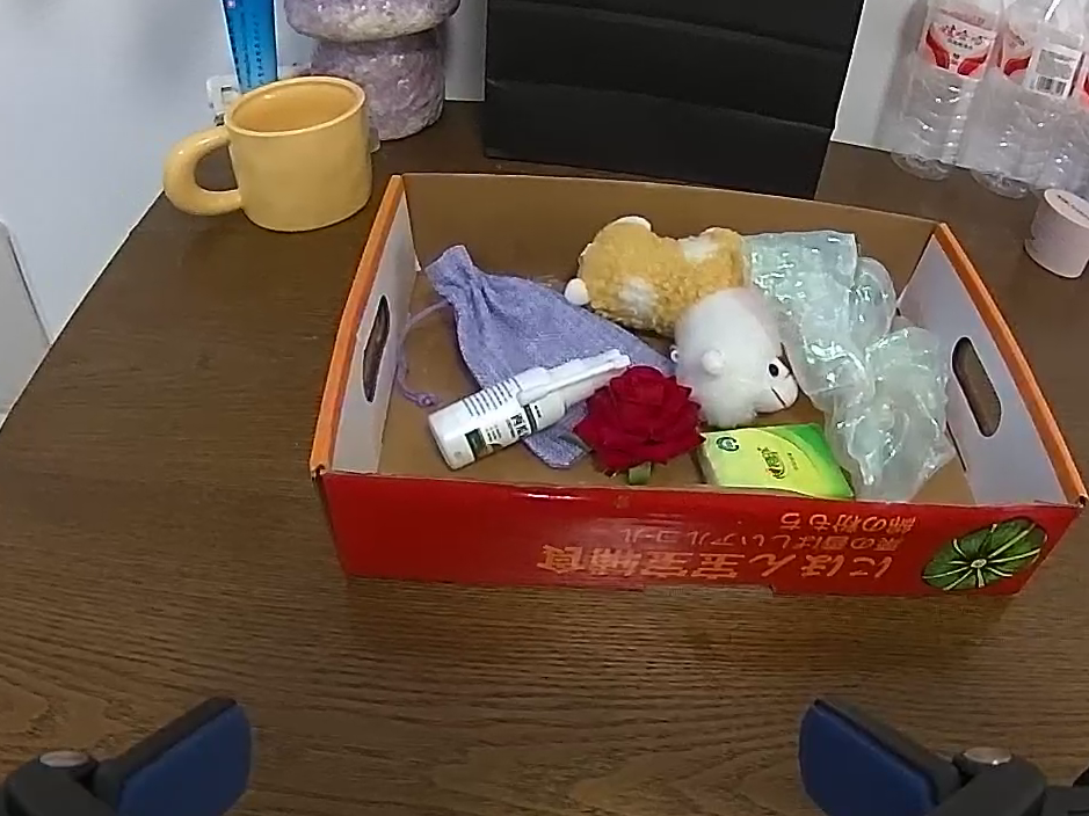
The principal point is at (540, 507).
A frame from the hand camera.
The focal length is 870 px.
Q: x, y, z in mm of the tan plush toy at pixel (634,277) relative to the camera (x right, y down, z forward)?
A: 56, -114, 448
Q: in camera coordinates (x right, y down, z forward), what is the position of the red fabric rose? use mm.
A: 53, -35, 405
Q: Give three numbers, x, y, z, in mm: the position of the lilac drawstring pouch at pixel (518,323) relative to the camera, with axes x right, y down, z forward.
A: -5, -90, 457
